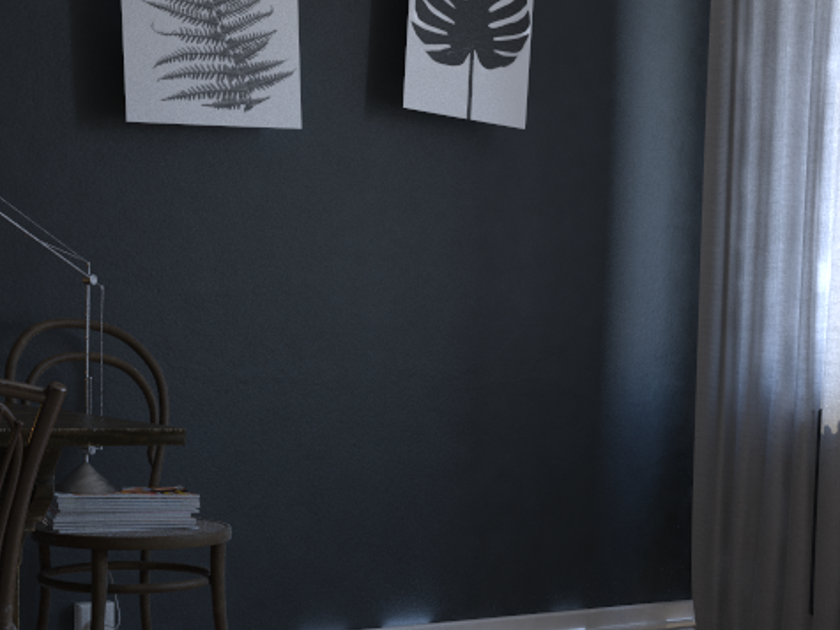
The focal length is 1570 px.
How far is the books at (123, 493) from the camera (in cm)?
358.8
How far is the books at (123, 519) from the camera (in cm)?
358.1
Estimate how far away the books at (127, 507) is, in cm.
359.0
